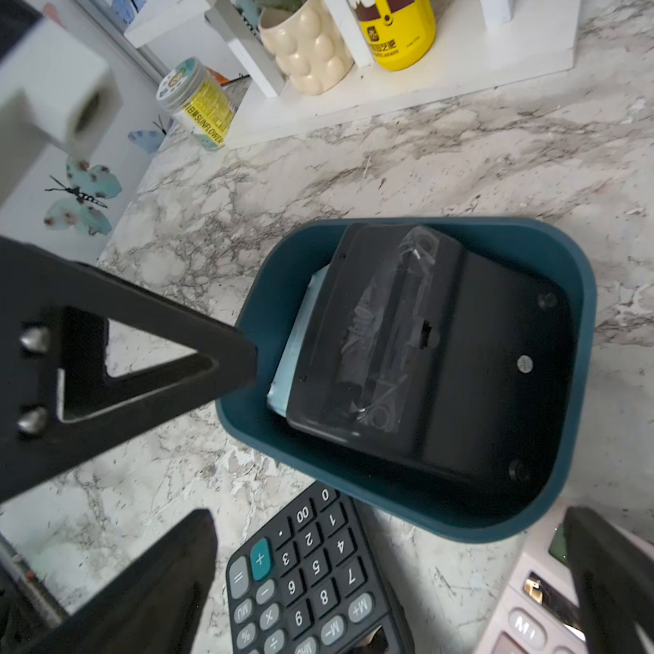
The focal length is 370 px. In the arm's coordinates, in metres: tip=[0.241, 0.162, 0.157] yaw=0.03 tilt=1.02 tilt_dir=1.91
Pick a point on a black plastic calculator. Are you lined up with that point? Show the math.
Black plastic calculator: at (466, 363)
Going straight down, the gripper lands at: (466, 534)
Offset right in the picture ≈ 0.008 m
Offset up in the picture ≈ 0.073 m
Picture right, in the arm's axes = (cos(yaw), sin(yaw)) = (cos(0.03), sin(0.03)) = (1.000, 0.030)
Picture up, in the arm's axes = (-sin(yaw), cos(yaw)) = (-0.030, 1.000)
Move = offset right × picture right + offset up × picture up = 0.008 × (1.000, 0.030) + 0.073 × (-0.030, 1.000) = (0.006, 0.073) m
New position = tip + move = (0.241, 0.162) + (0.006, 0.073) = (0.247, 0.235) m
Length of the move = √(0.006² + 0.073²) = 0.073 m
Lined up (within 0.02 m)? 0.073 ≥ 0.02, so no
